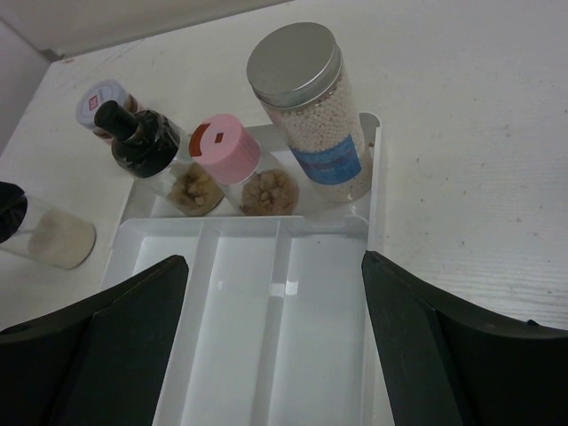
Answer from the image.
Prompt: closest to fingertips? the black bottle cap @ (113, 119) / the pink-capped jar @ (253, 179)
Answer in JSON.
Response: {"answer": "pink-capped jar"}

